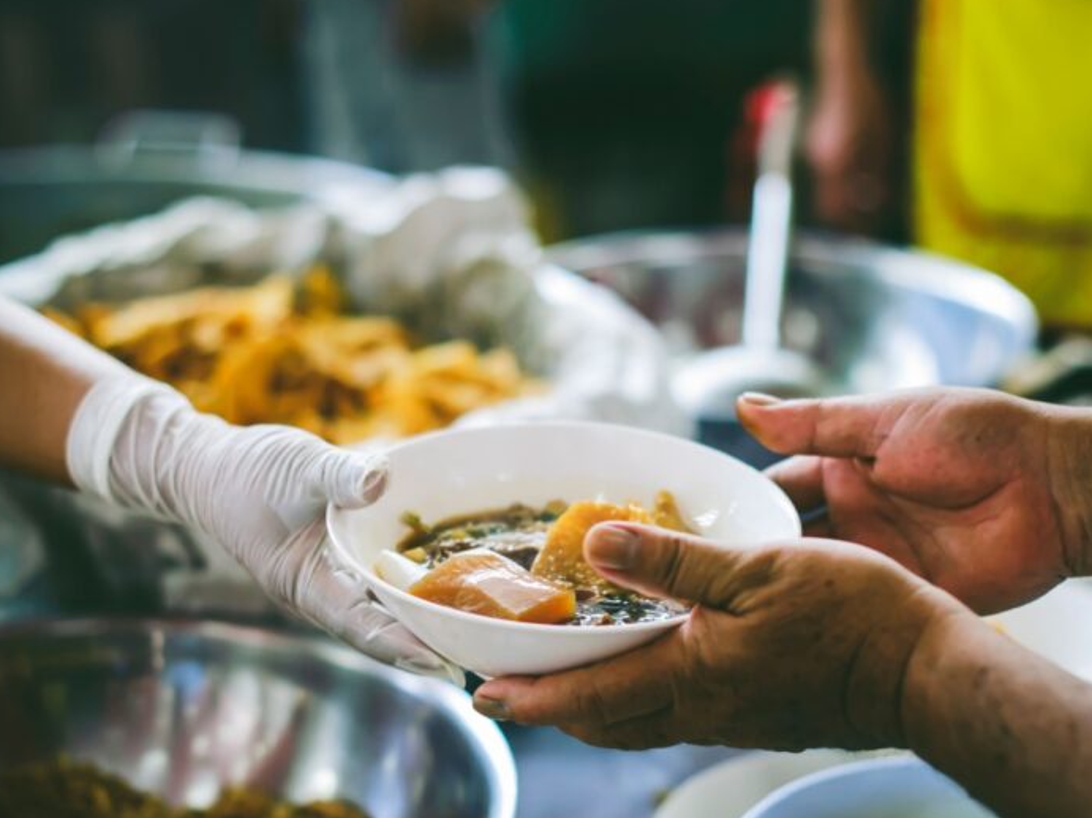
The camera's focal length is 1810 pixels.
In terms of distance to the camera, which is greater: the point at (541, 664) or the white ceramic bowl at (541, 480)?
white ceramic bowl at (541, 480)
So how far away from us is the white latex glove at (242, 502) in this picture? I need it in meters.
0.691
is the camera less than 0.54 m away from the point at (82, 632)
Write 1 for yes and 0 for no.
0
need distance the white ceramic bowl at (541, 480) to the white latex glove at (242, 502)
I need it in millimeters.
115
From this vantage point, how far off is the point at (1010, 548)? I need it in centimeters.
70.1
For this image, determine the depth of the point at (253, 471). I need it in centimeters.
68.7
